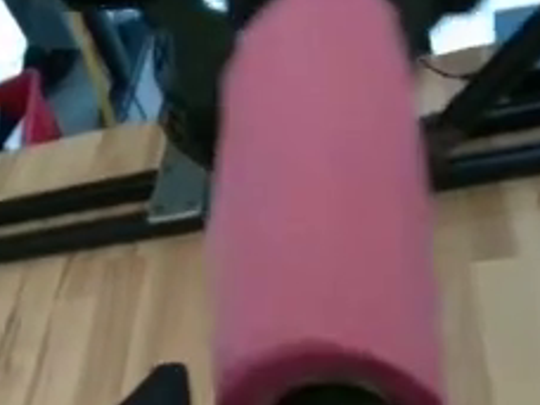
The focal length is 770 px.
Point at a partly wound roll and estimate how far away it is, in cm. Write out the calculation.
Location: (320, 230)
Edge pixels: (206, 240), (431, 227)
Size in pixels = sqrt((431 - 206)^2 + (240 - 227)^2) = 225 px
True size ≈ 3.3 cm
Depth = focal length * true size / size in pixels = 770 * 3.3 / 225 = 11.3 cm
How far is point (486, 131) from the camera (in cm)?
61.4
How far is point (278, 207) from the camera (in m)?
0.109
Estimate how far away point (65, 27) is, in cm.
274.8
